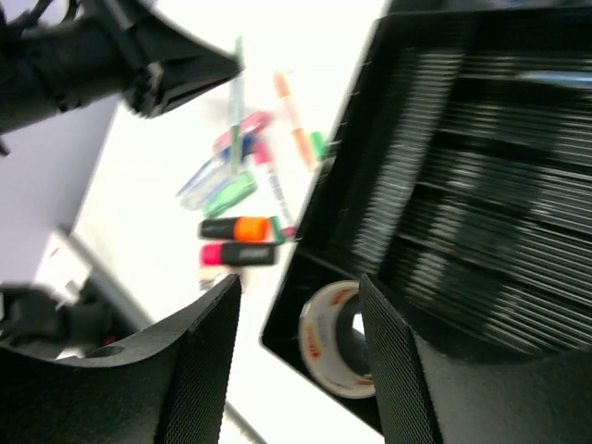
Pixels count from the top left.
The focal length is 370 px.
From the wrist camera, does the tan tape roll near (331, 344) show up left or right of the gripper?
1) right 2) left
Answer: 1) right
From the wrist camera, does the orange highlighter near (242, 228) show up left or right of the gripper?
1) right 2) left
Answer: 2) left
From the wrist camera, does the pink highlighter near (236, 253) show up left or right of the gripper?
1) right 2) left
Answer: 2) left
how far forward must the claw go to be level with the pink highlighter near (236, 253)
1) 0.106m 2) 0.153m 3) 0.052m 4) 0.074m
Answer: 2) 0.153m
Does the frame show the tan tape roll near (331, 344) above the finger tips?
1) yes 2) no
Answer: 2) no
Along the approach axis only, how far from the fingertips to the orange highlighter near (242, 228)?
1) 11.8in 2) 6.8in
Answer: 2) 6.8in
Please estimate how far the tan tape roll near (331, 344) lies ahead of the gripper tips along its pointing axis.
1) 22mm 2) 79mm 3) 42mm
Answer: 3) 42mm
